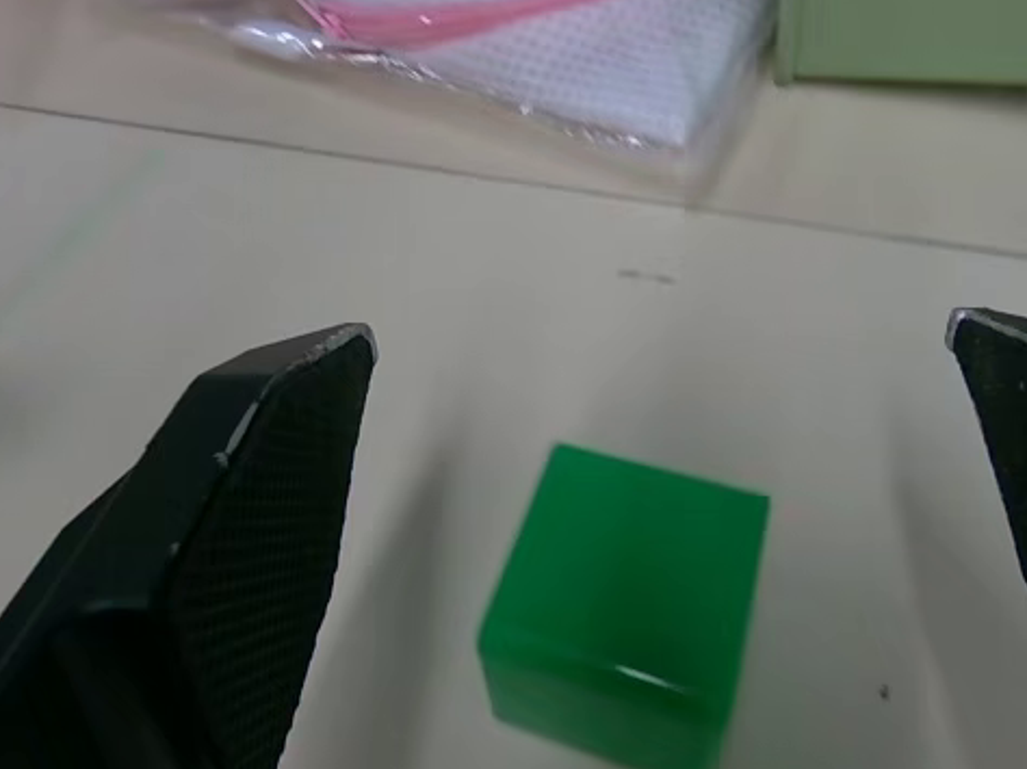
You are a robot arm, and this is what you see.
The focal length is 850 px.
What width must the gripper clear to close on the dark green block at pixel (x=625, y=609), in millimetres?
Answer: ~28 millimetres
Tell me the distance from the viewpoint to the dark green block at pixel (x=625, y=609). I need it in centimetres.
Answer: ~9.6 centimetres
